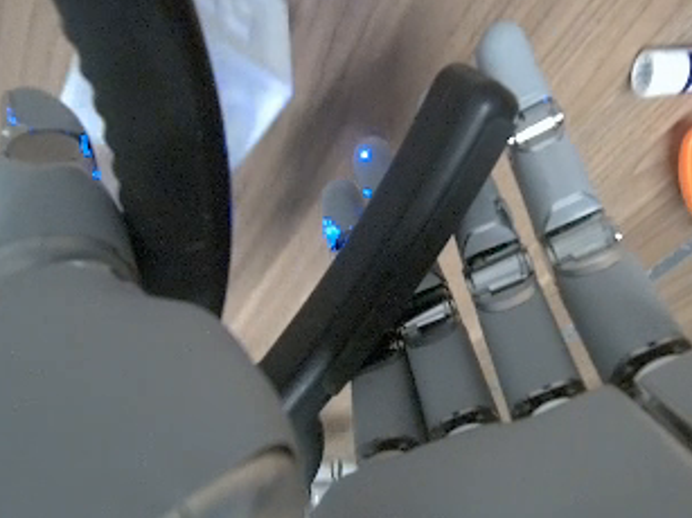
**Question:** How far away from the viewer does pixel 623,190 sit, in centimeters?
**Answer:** About 29.0cm

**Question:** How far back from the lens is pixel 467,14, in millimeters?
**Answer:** About 212mm

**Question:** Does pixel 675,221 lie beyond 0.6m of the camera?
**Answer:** Nope

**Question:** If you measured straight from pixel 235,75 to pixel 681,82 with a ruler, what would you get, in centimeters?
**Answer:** About 19.3cm

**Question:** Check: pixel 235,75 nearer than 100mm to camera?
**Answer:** Nope

